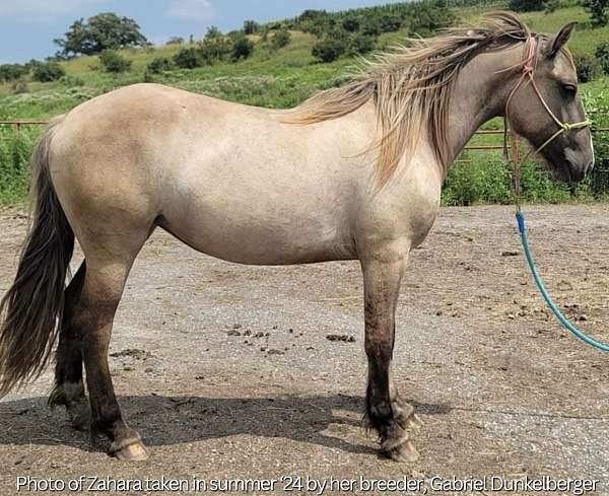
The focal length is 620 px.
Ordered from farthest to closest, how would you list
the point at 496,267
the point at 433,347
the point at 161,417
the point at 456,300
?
the point at 496,267 > the point at 456,300 > the point at 433,347 > the point at 161,417

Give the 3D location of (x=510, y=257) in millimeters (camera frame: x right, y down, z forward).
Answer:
(2777, 123, 8352)

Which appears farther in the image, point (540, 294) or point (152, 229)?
point (540, 294)

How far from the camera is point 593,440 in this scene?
3.64 metres

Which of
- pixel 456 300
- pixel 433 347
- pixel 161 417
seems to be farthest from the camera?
pixel 456 300

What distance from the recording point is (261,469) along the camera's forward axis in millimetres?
3297

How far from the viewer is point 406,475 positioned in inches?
128

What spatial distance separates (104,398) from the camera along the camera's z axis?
353 centimetres

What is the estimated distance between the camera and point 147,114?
332cm

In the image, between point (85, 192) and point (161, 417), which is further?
point (161, 417)

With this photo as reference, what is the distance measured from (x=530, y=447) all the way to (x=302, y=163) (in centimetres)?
209

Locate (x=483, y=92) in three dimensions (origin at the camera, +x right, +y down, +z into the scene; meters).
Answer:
(1.06, -0.92, 3.65)

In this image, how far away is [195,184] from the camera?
3.27 metres

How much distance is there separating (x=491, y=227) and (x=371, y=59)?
283 inches

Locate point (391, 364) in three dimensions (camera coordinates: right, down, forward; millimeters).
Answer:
(512, 688, 3645)

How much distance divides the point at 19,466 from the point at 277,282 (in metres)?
4.37

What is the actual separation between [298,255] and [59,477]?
1725 mm

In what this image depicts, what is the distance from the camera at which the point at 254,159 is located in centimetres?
331

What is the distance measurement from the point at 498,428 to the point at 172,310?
3.71 metres

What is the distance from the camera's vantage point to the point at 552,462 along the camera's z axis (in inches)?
134

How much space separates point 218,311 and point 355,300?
4.87 ft

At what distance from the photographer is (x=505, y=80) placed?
3.60 metres

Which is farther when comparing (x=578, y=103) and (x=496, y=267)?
(x=496, y=267)
